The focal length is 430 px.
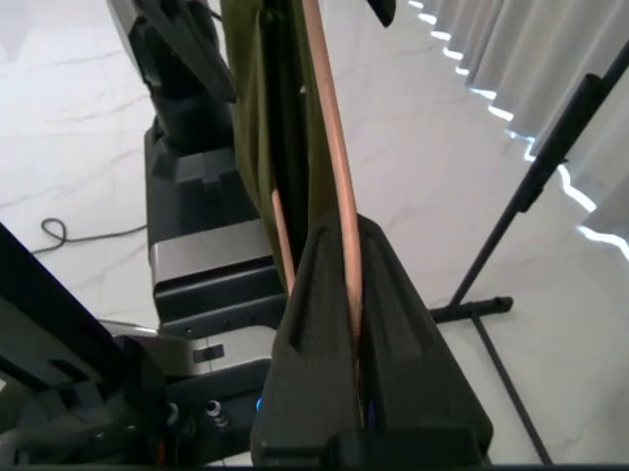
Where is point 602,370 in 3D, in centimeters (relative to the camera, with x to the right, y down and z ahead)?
(78.4, 37.0, 114.9)

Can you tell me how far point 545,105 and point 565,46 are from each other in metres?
0.218

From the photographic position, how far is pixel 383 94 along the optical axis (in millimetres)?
1898

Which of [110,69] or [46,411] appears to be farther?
[110,69]

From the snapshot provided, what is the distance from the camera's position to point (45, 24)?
6.670 feet

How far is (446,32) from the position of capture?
2.229 metres

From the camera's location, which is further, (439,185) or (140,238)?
(439,185)

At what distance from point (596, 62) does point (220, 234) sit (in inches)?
59.67

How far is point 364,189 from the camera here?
1521 millimetres

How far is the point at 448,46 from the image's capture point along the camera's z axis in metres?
2.172

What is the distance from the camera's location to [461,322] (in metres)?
1.212

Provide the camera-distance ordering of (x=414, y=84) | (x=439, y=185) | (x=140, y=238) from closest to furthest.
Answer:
(x=140, y=238) < (x=439, y=185) < (x=414, y=84)

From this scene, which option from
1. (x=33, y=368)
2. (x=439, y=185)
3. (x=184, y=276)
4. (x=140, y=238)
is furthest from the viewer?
(x=439, y=185)

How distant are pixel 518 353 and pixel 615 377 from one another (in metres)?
0.261

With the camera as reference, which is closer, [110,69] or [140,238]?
[140,238]

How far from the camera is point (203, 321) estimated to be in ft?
1.340

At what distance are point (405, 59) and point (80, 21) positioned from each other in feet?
5.351

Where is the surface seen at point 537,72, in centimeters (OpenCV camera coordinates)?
(85.2, -62.3, 160.6)

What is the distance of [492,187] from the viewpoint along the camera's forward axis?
1.568 meters

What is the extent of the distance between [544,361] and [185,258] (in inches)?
43.48

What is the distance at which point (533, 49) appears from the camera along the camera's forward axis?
163.0cm

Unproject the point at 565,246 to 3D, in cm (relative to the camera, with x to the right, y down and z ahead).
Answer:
(84.2, 3.7, 141.8)

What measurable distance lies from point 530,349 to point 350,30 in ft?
6.024
